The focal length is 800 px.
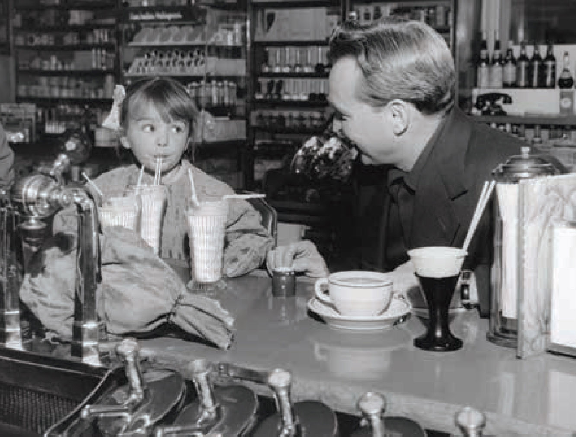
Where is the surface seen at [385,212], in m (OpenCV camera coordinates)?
(0.33, -0.02, 2.68)

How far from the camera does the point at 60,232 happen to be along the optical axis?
1.64 m

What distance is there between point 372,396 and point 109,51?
329 inches

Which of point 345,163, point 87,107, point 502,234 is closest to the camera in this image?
point 502,234

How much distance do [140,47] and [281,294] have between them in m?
6.69

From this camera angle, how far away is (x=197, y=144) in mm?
7324

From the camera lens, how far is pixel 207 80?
760 cm

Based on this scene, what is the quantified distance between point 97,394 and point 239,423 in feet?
1.00

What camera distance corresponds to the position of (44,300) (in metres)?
1.56

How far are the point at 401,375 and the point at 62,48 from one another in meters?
8.37

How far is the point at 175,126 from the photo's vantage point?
314 centimetres

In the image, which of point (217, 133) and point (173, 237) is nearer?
point (173, 237)

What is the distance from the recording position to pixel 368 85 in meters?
2.22

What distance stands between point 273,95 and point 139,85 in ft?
14.9

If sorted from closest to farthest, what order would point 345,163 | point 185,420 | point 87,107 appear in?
point 185,420 → point 345,163 → point 87,107

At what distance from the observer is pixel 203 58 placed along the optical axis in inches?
297

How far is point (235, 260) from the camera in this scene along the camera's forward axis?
85.4 inches

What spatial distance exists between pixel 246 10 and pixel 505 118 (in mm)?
2851

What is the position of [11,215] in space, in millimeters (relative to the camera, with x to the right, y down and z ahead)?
(-547, -7, 1585)

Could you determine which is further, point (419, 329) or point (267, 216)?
point (267, 216)

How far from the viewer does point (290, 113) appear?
25.2 feet

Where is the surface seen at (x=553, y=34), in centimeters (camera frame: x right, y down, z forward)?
(283, -196, 855)

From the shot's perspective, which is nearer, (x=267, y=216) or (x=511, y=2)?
(x=267, y=216)
